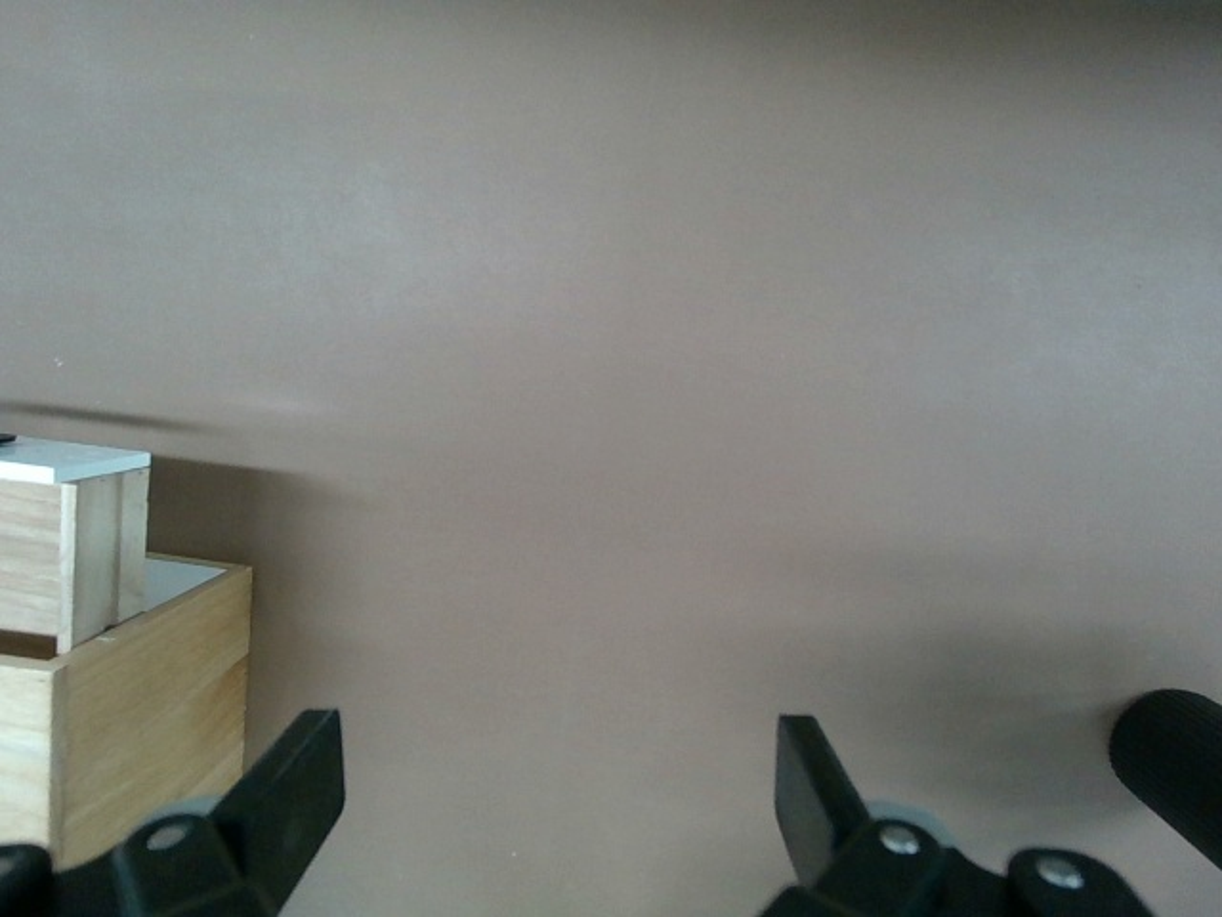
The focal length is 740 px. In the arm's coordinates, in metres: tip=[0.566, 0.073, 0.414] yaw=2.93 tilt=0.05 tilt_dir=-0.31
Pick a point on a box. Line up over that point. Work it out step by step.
Box: at (73, 501)
Where the gripper would land: (623, 479)
Gap right in the picture ≈ -0.304 m
Gap up in the picture ≈ 0.011 m (measured in the arm's xy plane; from this camera angle, the point appears below the landing spot)
Picture right, in the arm's axes = (cos(yaw), sin(yaw)) = (cos(2.93), sin(2.93)) = (-0.978, 0.210)
Picture up, in the arm's axes = (-sin(yaw), cos(yaw)) = (-0.210, -0.978)
Move = gap right × picture right + gap up × picture up = -0.304 × (-0.978, 0.210) + 0.011 × (-0.210, -0.978) = (0.295, -0.075) m
New position = tip + move = (0.566, 0.073) + (0.295, -0.075) = (0.861, -0.002) m
Length of the move = √(0.295² + (-0.075)²) = 0.304 m
Lined up already (within 0.02 m)? 0.304 ≥ 0.02, so no
